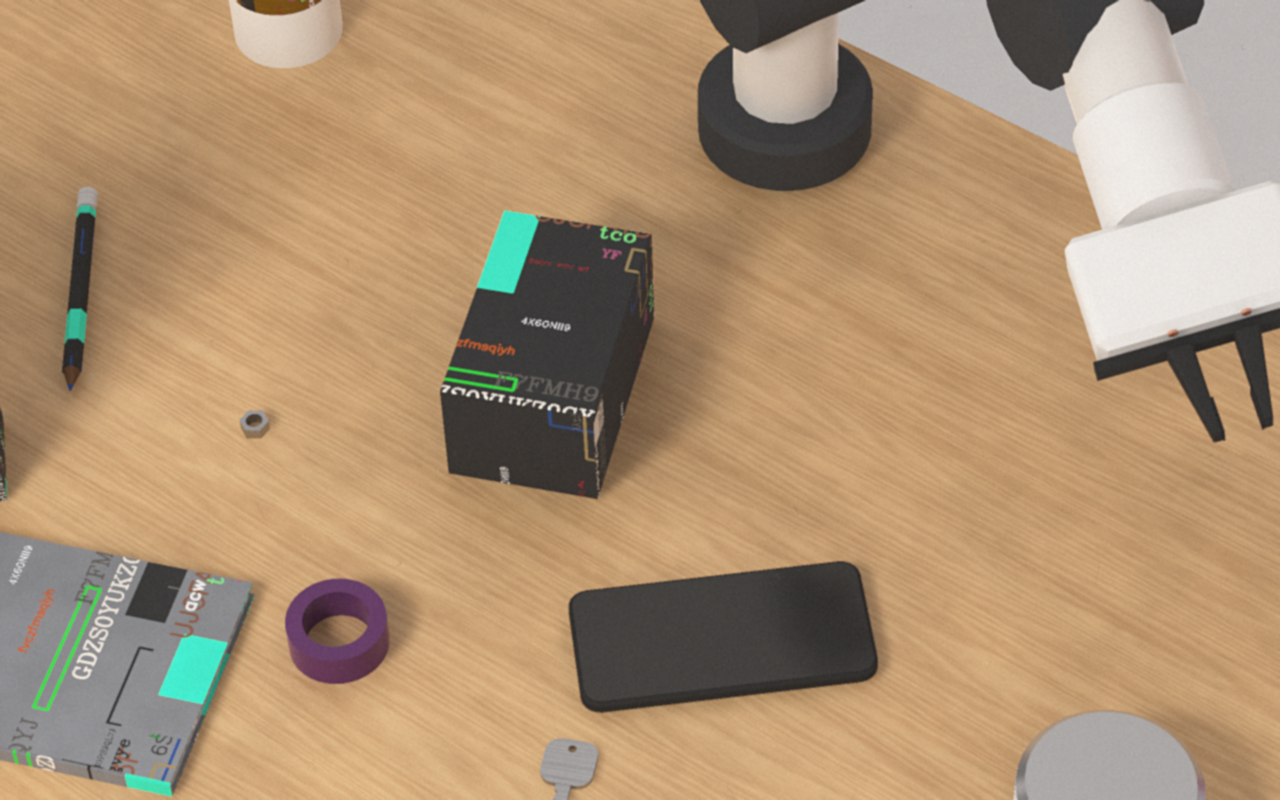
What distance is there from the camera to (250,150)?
1.880 metres

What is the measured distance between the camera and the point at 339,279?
71.61 inches

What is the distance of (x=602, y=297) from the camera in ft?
5.642

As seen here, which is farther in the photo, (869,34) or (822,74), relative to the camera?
(869,34)

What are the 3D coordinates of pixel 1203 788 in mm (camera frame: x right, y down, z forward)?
(253, 174, 1568)

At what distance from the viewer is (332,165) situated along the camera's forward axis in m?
1.871

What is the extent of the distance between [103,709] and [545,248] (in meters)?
0.318

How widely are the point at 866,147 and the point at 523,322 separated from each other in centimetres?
25.2

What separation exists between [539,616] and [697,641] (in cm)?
7.9

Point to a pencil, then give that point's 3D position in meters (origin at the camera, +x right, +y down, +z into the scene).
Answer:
(79,285), at (-0.290, -0.059, 1.808)

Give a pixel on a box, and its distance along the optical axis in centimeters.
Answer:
(548, 354), 169.7 centimeters

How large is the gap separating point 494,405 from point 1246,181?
4.574ft

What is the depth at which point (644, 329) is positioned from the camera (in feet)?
5.814

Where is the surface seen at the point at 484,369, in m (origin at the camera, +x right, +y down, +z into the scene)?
(-0.075, -0.015, 1.692)

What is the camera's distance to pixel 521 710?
5.391ft

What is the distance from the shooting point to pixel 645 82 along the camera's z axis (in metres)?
1.905

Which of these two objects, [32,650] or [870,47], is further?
[870,47]

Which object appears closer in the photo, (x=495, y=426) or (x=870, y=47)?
(x=495, y=426)

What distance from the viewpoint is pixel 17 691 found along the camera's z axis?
1644 millimetres
